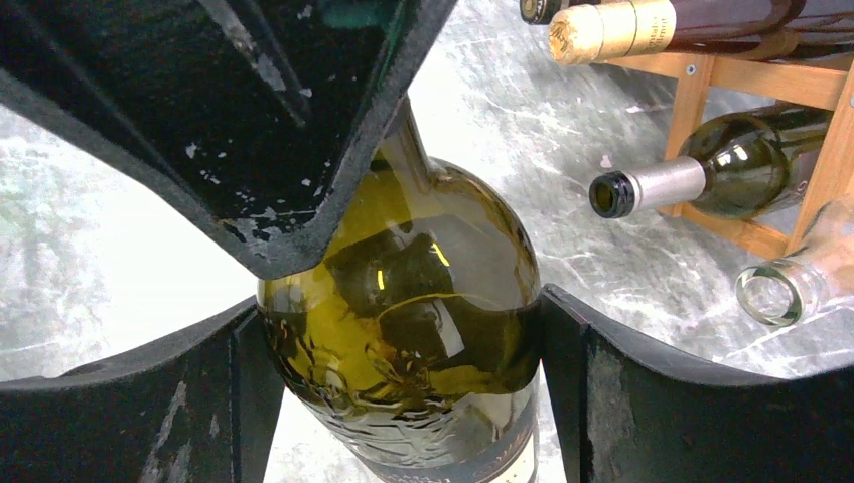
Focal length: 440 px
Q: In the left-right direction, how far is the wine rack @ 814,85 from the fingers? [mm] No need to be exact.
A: Right: 227 mm.
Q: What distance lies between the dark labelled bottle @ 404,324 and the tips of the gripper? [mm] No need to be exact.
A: 55 mm.
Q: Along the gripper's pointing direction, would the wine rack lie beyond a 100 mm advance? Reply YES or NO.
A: YES.
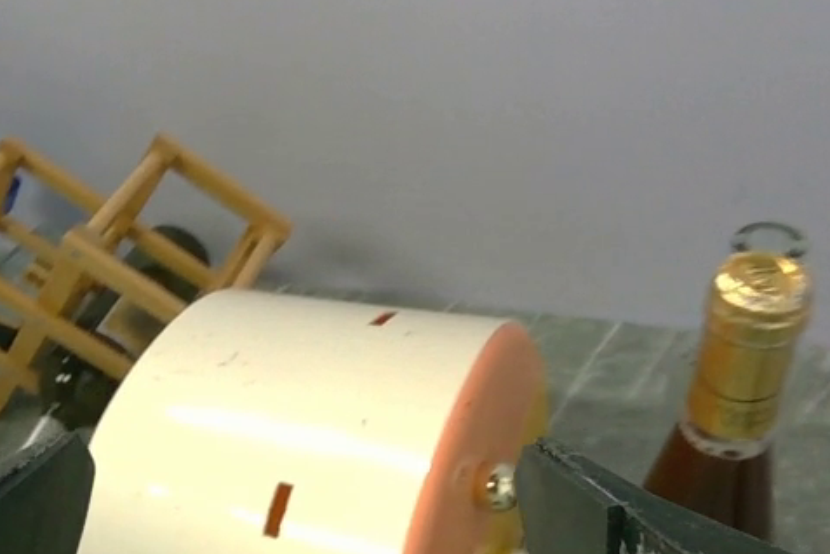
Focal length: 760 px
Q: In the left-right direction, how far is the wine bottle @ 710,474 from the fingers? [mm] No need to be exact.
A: Right: 144 mm.
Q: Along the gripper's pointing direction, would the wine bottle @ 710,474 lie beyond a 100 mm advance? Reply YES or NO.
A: NO.
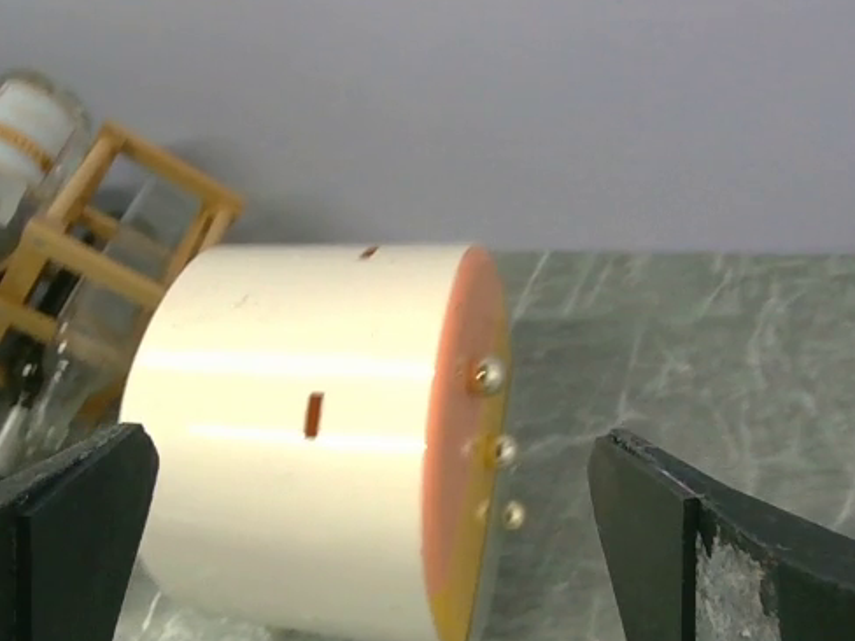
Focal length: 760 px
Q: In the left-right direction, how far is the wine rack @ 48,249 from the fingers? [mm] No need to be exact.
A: Left: 236 mm.
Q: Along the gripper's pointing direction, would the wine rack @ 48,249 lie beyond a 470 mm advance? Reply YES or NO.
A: NO.
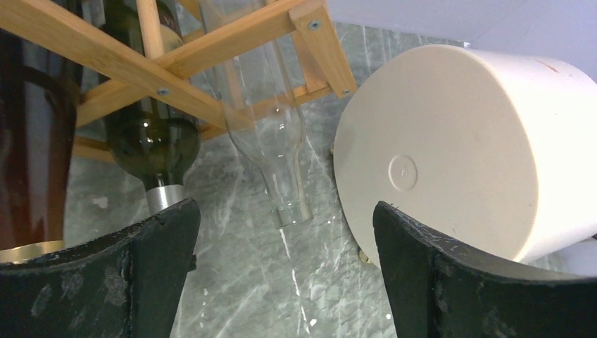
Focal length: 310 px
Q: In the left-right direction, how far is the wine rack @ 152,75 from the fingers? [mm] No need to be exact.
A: Left: 82 mm.
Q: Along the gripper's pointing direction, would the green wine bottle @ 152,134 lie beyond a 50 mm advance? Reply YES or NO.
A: YES.
